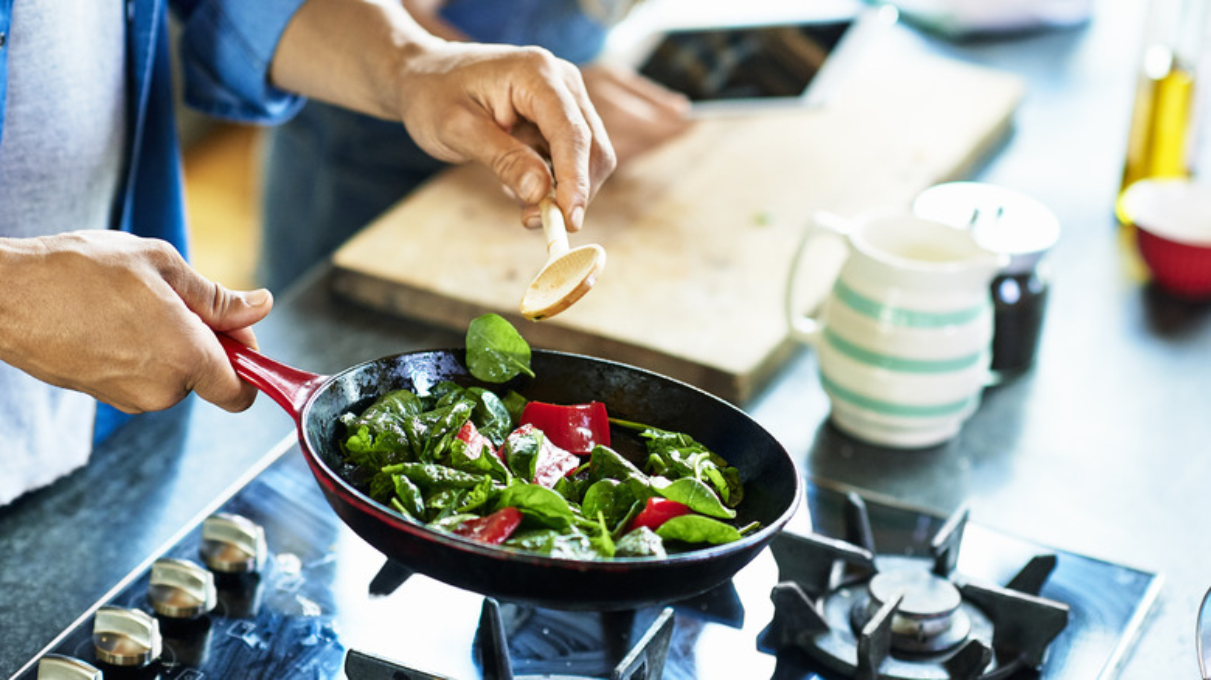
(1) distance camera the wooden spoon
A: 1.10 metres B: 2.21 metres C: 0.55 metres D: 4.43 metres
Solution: A
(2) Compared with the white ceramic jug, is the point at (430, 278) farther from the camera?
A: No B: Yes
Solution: B
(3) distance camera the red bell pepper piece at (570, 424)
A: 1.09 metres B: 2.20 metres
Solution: A
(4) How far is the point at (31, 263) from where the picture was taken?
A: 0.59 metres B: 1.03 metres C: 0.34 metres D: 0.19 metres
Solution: B
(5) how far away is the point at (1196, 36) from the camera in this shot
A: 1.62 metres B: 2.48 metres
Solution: A
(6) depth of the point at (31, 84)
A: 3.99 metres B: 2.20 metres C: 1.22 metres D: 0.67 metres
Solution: C
